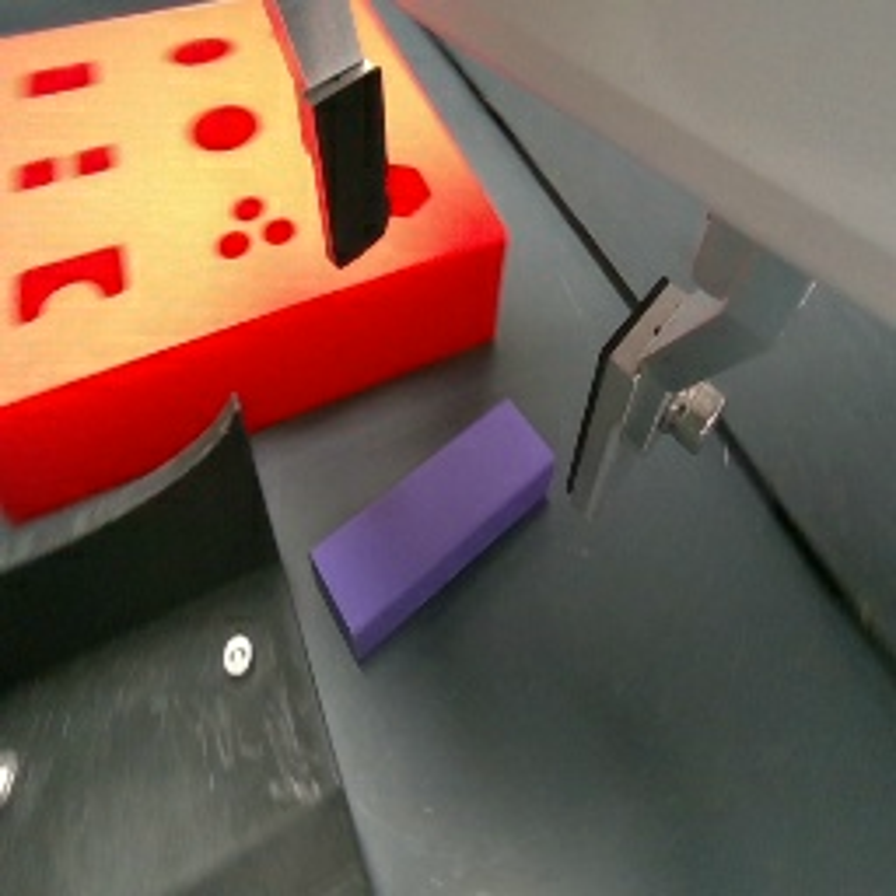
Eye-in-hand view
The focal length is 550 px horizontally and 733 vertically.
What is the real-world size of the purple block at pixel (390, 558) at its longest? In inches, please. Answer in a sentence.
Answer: The maximum extent of the purple block at pixel (390, 558) is roughly 3.9 inches.
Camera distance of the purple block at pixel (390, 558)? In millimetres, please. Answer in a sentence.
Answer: The purple block at pixel (390, 558) is at a depth of 204 millimetres.
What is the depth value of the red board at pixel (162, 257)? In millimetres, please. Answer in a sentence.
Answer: The red board at pixel (162, 257) lies at roughly 231 millimetres from the camera.
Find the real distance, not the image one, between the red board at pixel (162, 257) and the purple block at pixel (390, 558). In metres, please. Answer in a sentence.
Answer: The direct distance between the red board at pixel (162, 257) and the purple block at pixel (390, 558) works out to 0.138 metres.
